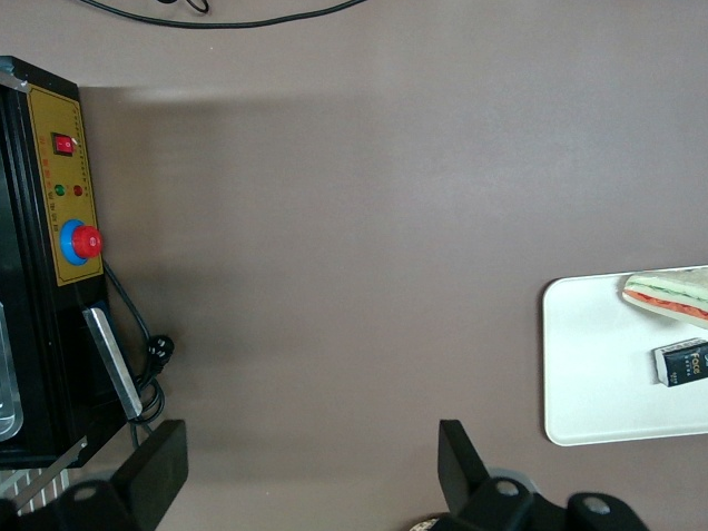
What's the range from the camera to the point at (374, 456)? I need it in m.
0.636
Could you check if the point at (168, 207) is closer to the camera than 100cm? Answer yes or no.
yes
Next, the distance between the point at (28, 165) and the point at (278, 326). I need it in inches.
13.1
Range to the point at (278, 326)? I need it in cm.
60.2
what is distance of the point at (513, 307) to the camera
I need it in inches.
24.0
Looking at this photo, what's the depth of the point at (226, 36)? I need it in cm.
54.9
